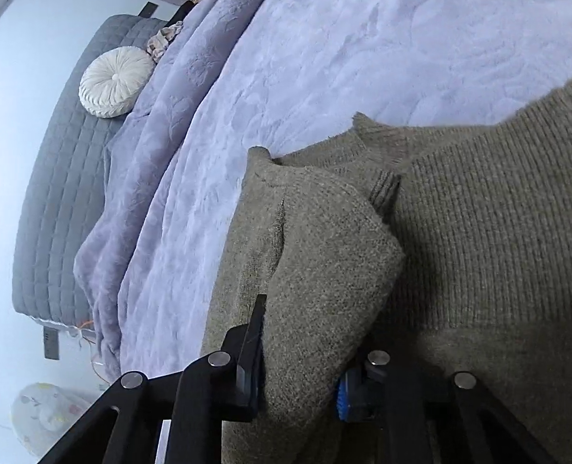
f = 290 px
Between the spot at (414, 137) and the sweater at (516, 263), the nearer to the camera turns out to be the sweater at (516, 263).
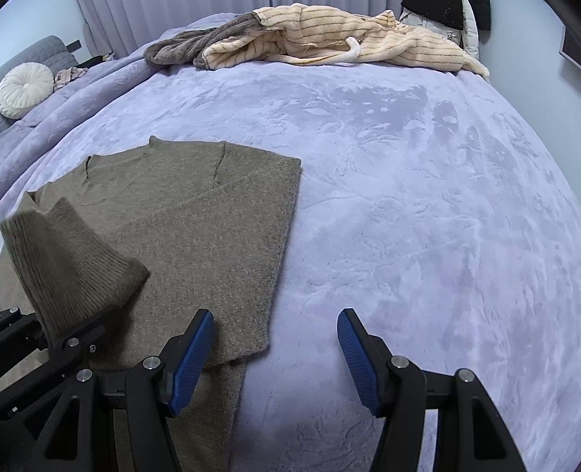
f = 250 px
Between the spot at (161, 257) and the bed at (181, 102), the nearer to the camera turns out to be the spot at (161, 257).
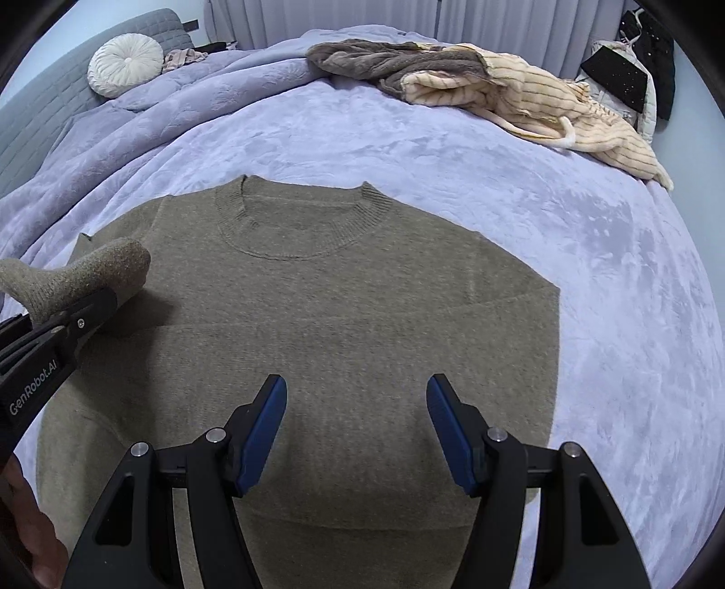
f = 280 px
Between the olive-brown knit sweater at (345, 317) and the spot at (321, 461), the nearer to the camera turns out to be the spot at (321, 461).
